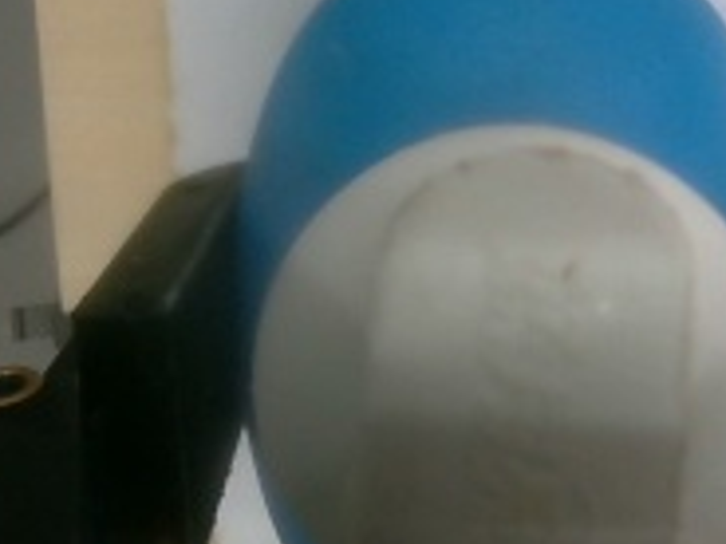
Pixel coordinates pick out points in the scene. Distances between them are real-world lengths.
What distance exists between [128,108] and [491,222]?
435mm

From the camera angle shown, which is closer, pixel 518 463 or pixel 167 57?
pixel 518 463

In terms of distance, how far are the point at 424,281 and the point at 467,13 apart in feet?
0.10

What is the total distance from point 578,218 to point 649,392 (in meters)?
0.01

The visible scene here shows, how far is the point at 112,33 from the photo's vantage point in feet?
1.52

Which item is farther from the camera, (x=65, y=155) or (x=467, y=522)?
(x=65, y=155)

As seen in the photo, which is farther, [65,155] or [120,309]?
[65,155]

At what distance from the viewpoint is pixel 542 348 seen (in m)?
0.07

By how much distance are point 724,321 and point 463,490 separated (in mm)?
24

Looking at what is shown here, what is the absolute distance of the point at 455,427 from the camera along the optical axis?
6.7cm

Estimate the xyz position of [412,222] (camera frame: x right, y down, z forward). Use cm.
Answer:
(0.4, -0.4, 6.7)

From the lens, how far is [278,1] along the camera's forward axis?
1.431 ft

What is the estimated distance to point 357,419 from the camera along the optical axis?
0.226 ft

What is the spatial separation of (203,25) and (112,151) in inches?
3.46

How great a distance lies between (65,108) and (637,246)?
46.1cm

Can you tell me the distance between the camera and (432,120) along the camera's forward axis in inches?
2.92

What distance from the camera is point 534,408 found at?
0.07 metres

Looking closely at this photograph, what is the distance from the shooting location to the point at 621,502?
2.65 inches

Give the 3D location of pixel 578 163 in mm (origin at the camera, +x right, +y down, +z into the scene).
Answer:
(18, -9, 69)

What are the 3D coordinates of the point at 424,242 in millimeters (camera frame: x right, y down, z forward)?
(5, -2, 66)

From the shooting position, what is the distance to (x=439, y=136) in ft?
0.24
